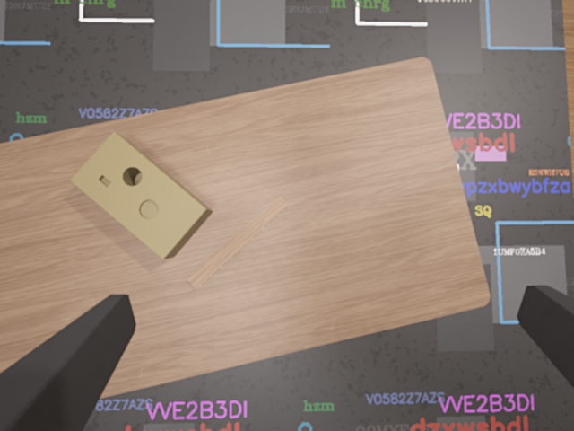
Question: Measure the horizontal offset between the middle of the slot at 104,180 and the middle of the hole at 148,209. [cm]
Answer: 4.1

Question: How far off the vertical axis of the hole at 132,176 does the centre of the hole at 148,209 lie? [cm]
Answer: 2.9

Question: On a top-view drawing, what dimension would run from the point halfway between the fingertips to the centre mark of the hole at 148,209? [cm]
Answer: 12.0

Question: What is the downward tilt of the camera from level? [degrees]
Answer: 86

